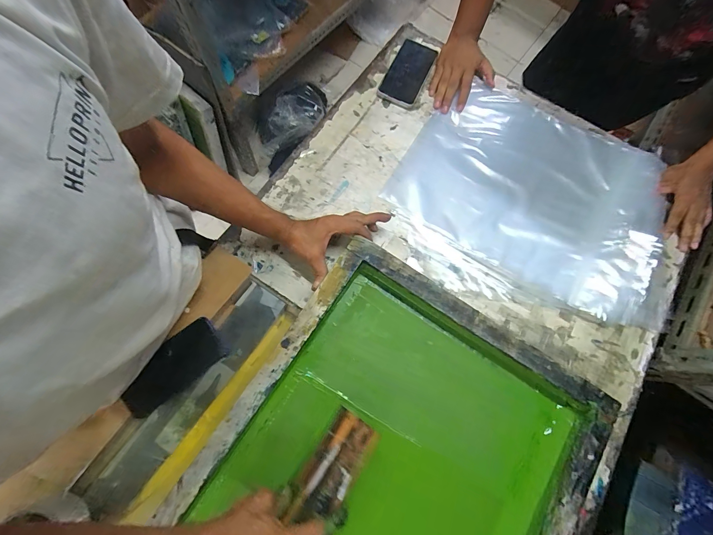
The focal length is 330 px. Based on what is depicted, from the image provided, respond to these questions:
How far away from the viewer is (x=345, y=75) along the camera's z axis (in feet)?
5.620

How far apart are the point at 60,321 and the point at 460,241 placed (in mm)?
537

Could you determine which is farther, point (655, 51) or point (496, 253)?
point (655, 51)

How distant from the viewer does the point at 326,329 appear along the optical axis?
0.518 meters

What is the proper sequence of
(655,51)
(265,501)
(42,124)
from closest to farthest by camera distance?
(42,124)
(265,501)
(655,51)

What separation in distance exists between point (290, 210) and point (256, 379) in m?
0.281

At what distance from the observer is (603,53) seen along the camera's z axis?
0.786 meters

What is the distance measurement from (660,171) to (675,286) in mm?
217

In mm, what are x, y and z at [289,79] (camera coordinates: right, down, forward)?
(-296, -827, 1441)

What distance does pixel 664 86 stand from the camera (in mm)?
811

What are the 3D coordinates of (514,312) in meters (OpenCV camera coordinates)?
(0.269, 0.077, 0.557)

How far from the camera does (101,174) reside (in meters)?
0.228

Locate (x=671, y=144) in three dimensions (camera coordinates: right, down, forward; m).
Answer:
(1.037, -0.405, 1.078)

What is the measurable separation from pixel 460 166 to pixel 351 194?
21.4 cm

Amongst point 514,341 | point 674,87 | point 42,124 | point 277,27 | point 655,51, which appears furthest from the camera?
point 277,27

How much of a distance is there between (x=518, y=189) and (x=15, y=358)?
689mm

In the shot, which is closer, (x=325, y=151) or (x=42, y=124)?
(x=42, y=124)

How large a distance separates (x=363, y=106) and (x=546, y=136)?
1.200 feet

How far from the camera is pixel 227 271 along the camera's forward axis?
21.21 inches

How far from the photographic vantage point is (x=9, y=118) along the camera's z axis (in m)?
0.173

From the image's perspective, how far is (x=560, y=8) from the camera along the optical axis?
1693 mm

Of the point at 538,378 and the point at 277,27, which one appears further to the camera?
the point at 277,27

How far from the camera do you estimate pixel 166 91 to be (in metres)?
0.314
